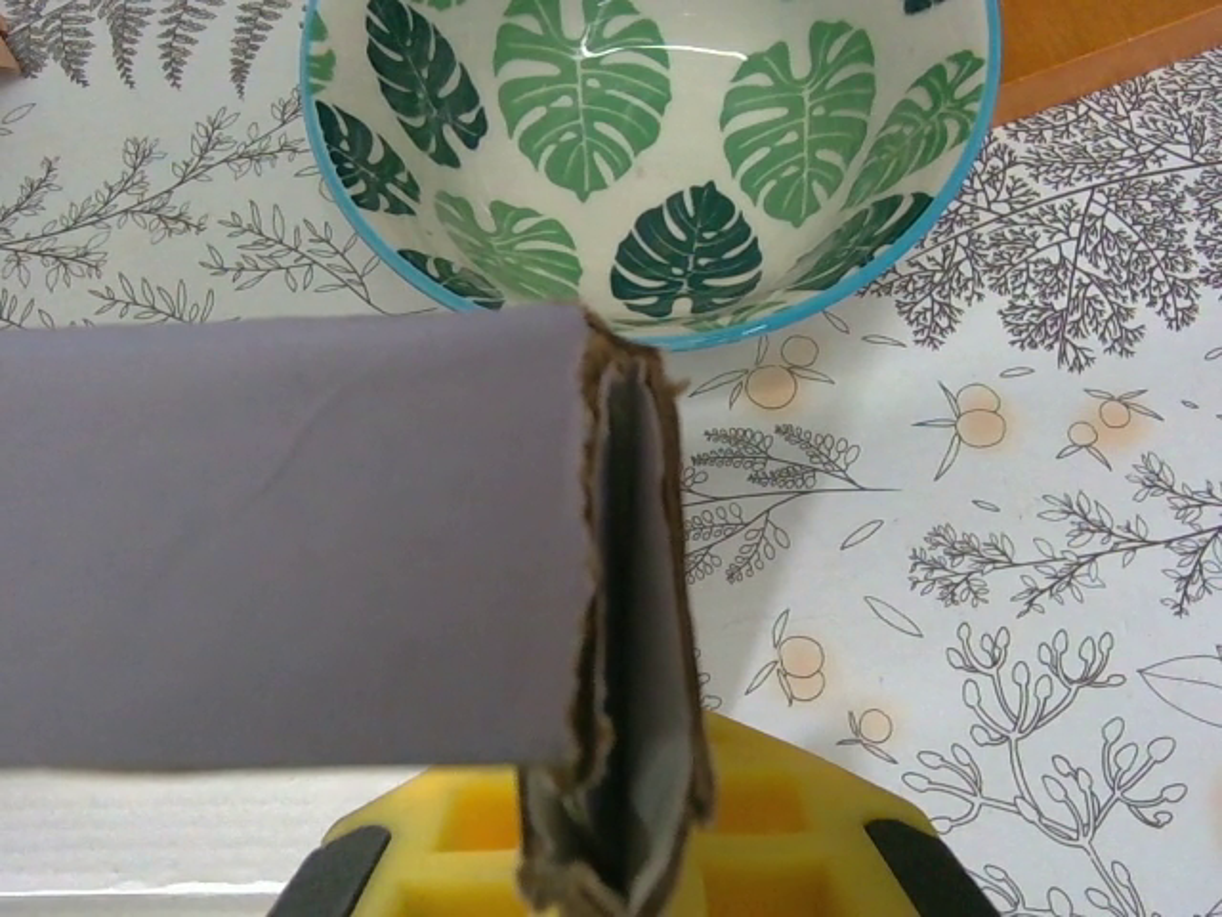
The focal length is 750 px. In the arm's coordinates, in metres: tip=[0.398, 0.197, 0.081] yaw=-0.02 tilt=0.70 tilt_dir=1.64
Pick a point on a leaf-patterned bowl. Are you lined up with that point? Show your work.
Leaf-patterned bowl: pixel (650, 153)
Spot straight below the gripper: (644, 705)
Gap right in the image ≈ 0.005 m
Gap up in the image ≈ 0.124 m
Image right, in the arm's axes = (cos(yaw), sin(yaw)) = (cos(-0.02), sin(-0.02)) = (1.000, -0.020)
Image up, in the arm's axes = (-sin(yaw), cos(yaw)) = (0.020, 1.000)
Move = gap right × image right + gap up × image up = 0.005 × (1.000, -0.020) + 0.124 × (0.020, 1.000) = (0.007, 0.124) m
New position = tip + move = (0.398, 0.197) + (0.007, 0.124) = (0.405, 0.321) m
Length of the move = √(0.007² + 0.124²) = 0.124 m
Lined up (within 0.02 m)? 0.124 ≥ 0.02, so no
